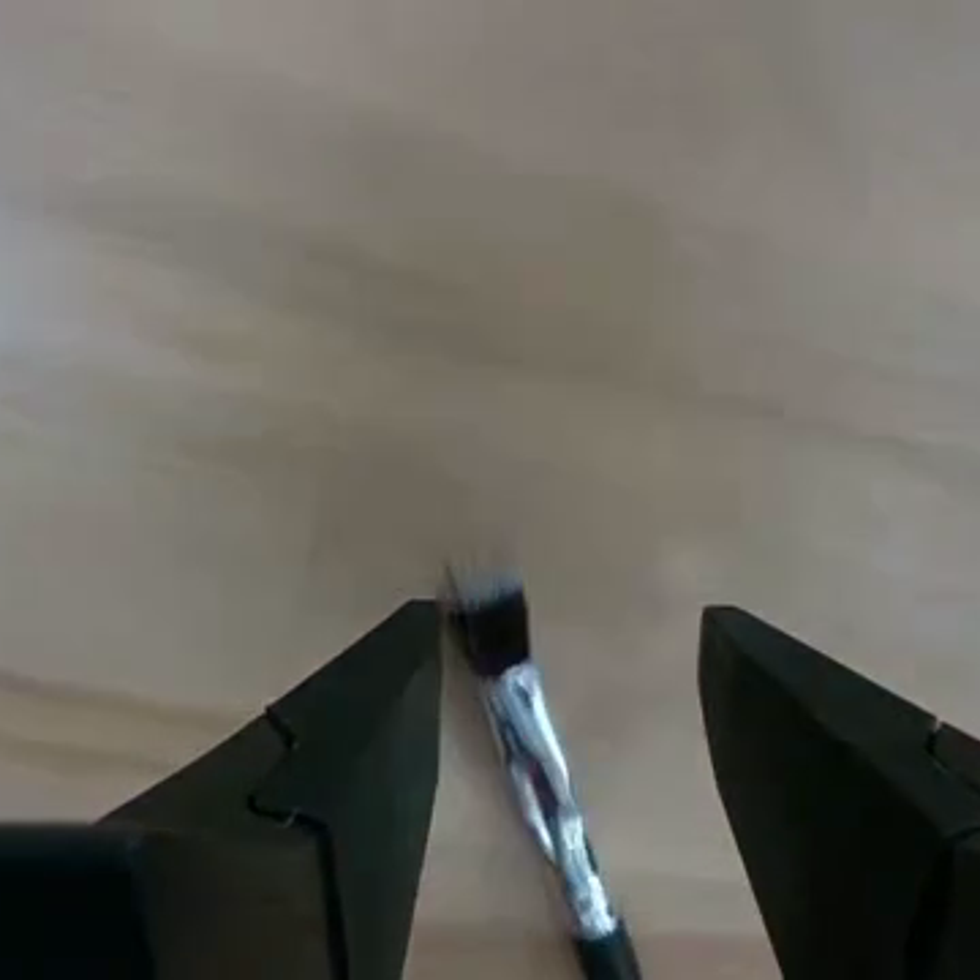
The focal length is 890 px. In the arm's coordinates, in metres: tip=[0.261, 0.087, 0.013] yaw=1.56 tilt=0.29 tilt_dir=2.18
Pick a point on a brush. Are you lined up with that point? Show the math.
Brush: at (483, 594)
Where the gripper would land: (539, 622)
Gap right in the image ≈ -0.008 m
Gap up in the image ≈ 0.005 m
Image right, in the arm's axes = (cos(yaw), sin(yaw)) = (cos(1.56), sin(1.56)) = (0.011, 1.000)
Image up, in the arm's axes = (-sin(yaw), cos(yaw)) = (-1.000, 0.011)
Move = gap right × image right + gap up × image up = -0.008 × (0.011, 1.000) + 0.005 × (-1.000, 0.011) = (-0.005, -0.008) m
New position = tip + move = (0.261, 0.087) + (-0.005, -0.008) = (0.256, 0.079) m
Length of the move = √((-0.005)² + (-0.008)²) = 0.009 m
Lined up (within 0.02 m)? 0.009 < 0.02, so yes
